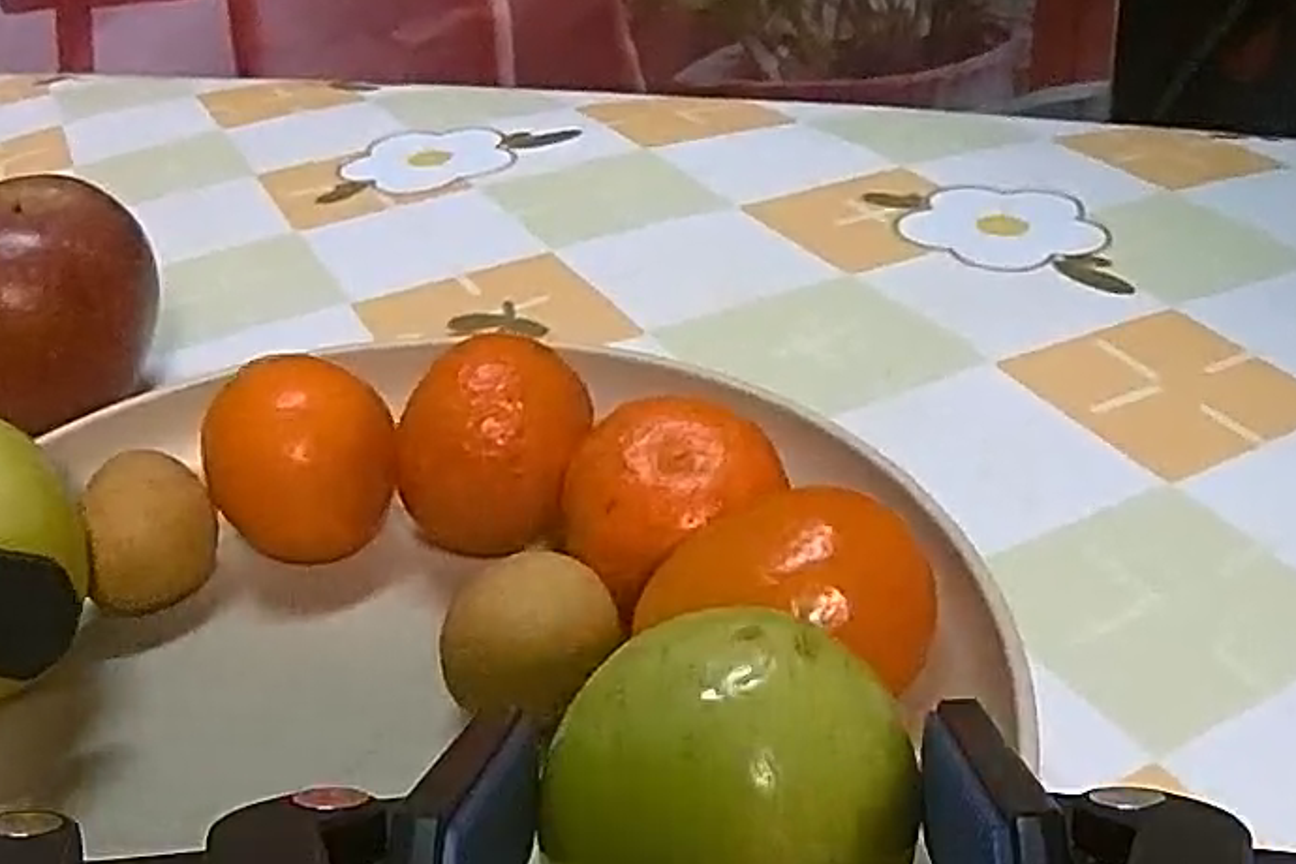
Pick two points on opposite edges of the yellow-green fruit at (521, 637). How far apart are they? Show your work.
Real size ≈ 2.8 cm
Edges: (462, 709), (584, 564)
Size in the image = √((584 − 462)² + (709 − 564)²) = 189 px
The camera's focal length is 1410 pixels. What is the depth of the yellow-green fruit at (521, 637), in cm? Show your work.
Distance from the camera = focal length × real size / size in the image = 1410 × 2.8 / 189 = 20.9 cm
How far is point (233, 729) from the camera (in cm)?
20.9
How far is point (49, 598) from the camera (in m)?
0.184
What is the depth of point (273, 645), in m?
0.226
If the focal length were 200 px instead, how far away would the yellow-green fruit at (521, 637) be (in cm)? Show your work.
Distance from the camera = focal length × real size / size in the image = 200 × 2.8 / 189 = 3.0 cm
